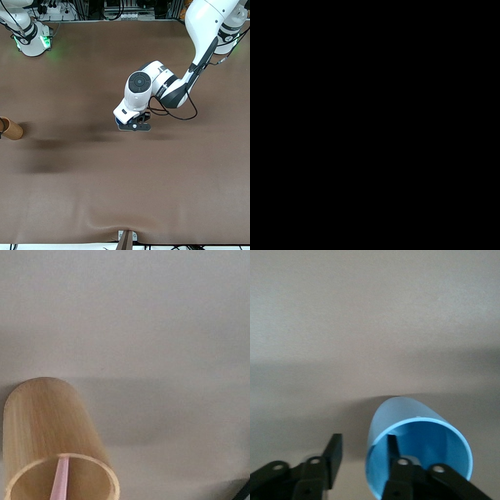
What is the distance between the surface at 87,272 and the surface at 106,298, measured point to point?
Around 1.1 inches, point to point.
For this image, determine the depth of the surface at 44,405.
The camera is 12.0 inches from the surface at 44,405.
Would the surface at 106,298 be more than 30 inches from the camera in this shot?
No
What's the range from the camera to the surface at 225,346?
About 15.6 inches.
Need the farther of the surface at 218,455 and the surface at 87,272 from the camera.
The surface at 218,455 is farther.
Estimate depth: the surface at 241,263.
Roughly 14.2 inches.
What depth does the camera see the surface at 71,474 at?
12.7 inches, roughly.
